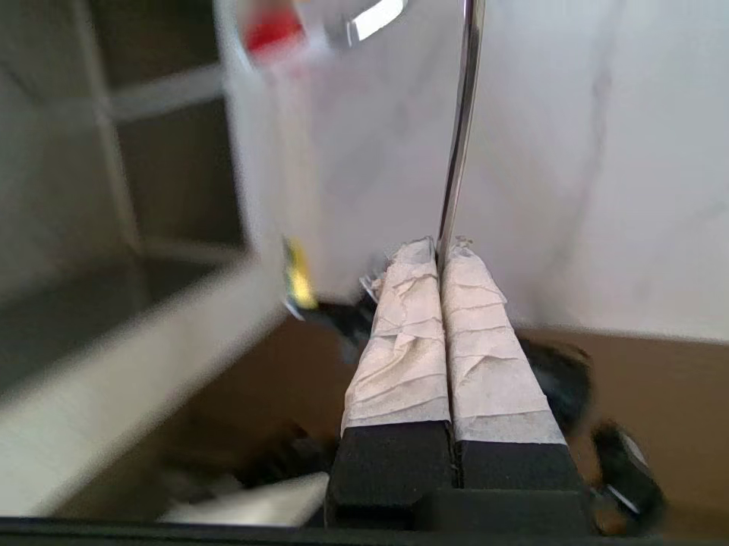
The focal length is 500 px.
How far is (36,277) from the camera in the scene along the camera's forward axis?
2.218ft

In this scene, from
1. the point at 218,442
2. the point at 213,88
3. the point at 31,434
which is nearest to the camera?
the point at 31,434

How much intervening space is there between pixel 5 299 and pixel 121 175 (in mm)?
257

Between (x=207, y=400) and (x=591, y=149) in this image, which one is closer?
(x=591, y=149)

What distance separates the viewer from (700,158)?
63.7 centimetres

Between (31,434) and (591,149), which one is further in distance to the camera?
(591,149)

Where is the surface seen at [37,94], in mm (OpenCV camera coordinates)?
(-435, -239, 677)

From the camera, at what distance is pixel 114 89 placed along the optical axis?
752mm

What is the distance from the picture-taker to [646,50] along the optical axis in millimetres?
623

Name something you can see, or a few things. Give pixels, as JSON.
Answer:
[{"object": "spoon", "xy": [459, 137]}]

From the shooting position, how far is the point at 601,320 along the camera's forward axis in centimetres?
74.2

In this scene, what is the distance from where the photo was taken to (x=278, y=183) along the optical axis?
31.87 inches

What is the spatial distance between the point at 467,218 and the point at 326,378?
3.255 feet

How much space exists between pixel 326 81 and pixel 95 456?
0.593m

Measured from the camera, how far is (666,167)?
65.3 centimetres

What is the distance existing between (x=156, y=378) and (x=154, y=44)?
471 mm

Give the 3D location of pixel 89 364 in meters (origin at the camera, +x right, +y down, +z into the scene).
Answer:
(-0.263, 0.088, 0.482)

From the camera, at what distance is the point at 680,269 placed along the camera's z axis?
68.4 centimetres
